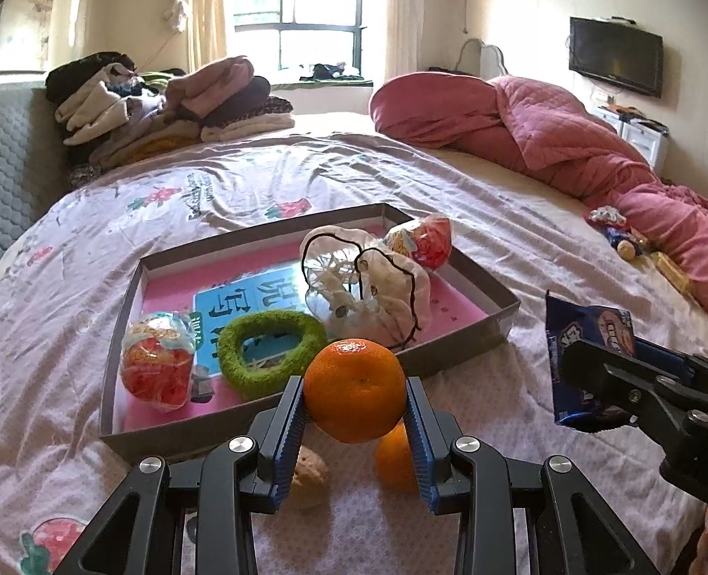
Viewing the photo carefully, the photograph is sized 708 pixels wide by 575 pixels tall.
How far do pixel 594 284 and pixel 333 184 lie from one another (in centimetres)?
42.4

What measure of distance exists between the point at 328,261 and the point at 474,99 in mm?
810

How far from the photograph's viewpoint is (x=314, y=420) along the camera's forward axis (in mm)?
103

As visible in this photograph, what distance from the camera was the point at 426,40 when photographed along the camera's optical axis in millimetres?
2394

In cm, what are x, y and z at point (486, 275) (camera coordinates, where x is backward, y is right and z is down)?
(-24.6, 11.2, -1.1)

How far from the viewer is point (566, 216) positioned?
476mm

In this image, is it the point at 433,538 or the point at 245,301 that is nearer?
the point at 433,538

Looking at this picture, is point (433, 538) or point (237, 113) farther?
point (237, 113)

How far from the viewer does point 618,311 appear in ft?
0.368

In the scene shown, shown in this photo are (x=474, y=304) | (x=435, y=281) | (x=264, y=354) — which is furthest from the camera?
(x=435, y=281)

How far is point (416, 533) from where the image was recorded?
117 mm

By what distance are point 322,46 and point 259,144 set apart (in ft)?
9.942

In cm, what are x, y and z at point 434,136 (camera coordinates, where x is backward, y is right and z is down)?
(-78.4, 22.4, -42.6)

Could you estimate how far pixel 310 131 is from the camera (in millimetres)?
997

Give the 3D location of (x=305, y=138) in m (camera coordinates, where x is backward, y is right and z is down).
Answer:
(-0.778, -0.132, -0.409)

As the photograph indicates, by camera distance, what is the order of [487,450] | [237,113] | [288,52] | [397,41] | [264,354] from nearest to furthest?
[487,450] < [264,354] < [237,113] < [397,41] < [288,52]

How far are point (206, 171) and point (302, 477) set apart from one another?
665 mm

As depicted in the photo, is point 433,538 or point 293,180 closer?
point 433,538

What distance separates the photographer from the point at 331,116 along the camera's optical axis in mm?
1358

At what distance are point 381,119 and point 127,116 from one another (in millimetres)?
931

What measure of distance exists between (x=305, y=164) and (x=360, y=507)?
23.67 inches

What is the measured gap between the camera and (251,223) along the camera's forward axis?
1.330 ft

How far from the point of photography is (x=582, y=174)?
1.740 feet
